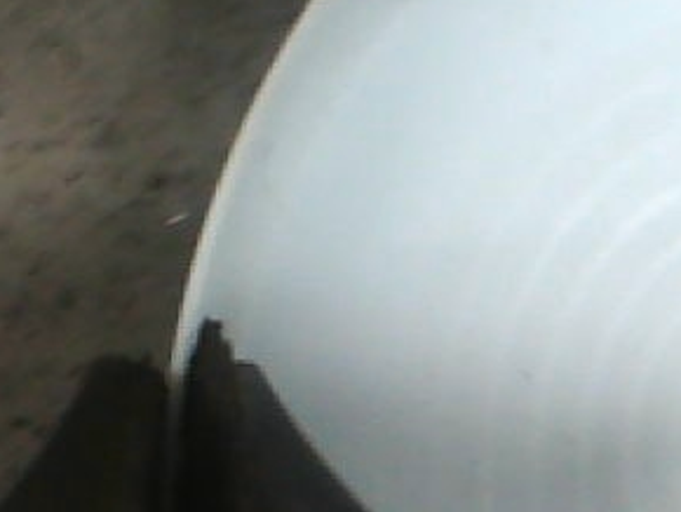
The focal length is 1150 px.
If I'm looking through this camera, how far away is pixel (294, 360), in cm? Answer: 15.0 cm
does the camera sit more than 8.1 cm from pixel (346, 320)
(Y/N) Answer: Y
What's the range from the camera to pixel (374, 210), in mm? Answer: 152 mm
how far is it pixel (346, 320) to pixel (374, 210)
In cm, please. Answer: 1.5 cm
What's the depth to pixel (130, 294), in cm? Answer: 16.1 cm
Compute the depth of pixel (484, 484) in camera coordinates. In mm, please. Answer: 163 mm
